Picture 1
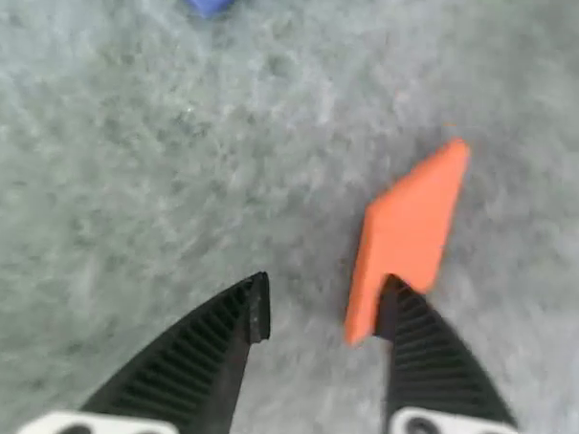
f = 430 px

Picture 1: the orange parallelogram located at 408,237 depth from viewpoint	0.137 m.
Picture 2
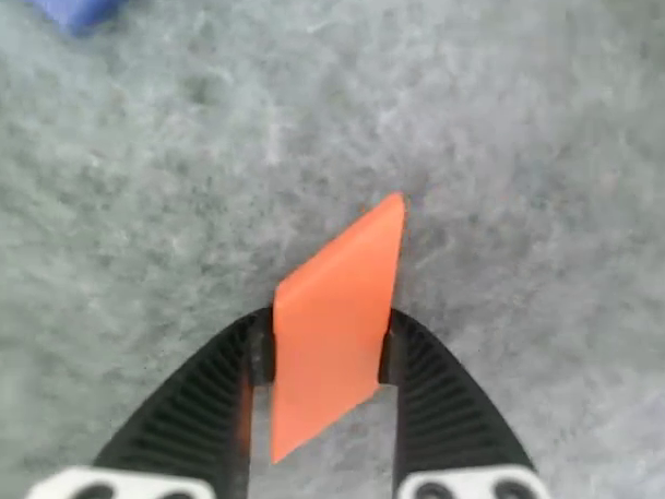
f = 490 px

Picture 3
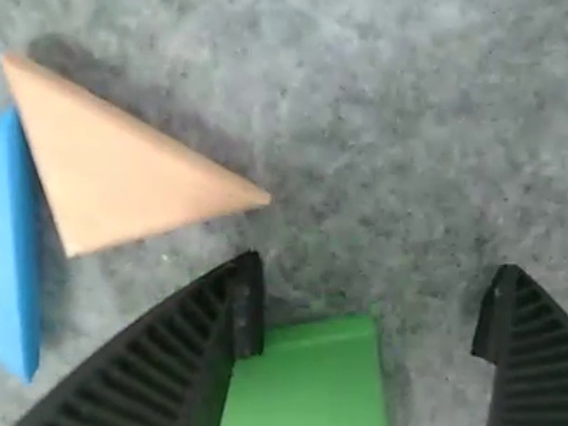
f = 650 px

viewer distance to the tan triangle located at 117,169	0.106 m.
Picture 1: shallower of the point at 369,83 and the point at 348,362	The point at 369,83.
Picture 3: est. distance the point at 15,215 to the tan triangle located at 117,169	0.019 m.
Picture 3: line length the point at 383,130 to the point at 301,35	0.022 m.
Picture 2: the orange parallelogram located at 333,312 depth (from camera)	0.116 m.
